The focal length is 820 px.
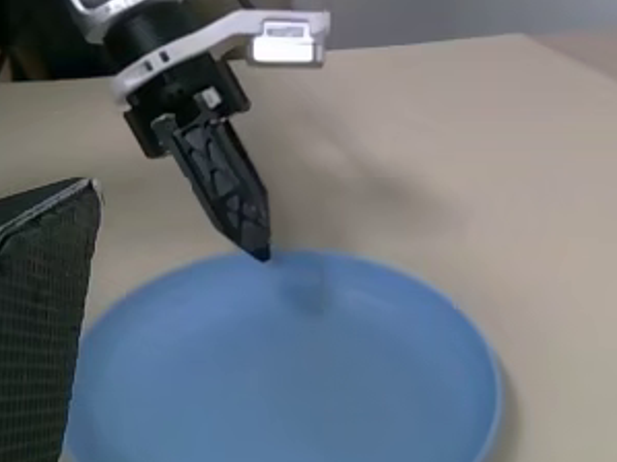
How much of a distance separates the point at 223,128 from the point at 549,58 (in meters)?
0.499

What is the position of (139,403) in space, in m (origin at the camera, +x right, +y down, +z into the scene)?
(-0.073, 0.074, 0.363)

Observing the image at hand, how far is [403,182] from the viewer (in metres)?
0.553

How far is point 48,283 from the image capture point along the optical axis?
82 mm

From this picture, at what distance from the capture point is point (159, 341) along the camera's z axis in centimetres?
39.6

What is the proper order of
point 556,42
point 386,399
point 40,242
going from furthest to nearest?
point 556,42, point 386,399, point 40,242

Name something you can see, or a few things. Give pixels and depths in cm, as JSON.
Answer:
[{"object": "blue plate", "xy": [285, 401], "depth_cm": 36.4}]

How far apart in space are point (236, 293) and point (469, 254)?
0.147 m

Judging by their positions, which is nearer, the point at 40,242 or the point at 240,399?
the point at 40,242

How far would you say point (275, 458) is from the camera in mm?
334

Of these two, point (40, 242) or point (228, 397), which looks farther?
point (228, 397)

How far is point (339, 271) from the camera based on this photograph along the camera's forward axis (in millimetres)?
425

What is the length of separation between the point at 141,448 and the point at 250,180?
13.8 cm

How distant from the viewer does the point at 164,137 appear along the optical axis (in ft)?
1.356

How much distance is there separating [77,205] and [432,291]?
1.064 feet

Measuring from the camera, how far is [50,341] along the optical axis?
83 mm

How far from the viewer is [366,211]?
52.1 cm

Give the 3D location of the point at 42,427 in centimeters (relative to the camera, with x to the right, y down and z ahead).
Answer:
(-2.6, 1.9, 8.1)
